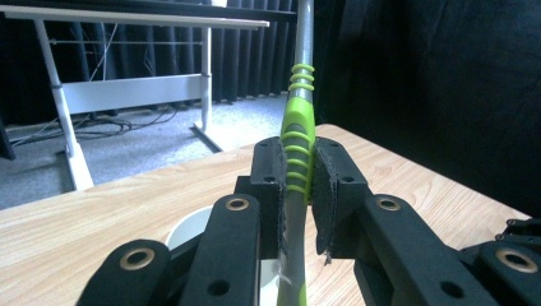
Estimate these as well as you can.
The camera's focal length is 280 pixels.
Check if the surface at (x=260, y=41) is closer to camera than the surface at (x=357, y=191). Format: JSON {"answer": false}
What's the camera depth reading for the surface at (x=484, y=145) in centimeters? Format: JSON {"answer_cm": 108.1}
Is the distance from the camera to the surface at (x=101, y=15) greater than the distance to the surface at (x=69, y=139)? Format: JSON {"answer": false}
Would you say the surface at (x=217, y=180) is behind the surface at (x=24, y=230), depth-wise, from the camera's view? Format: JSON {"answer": true}
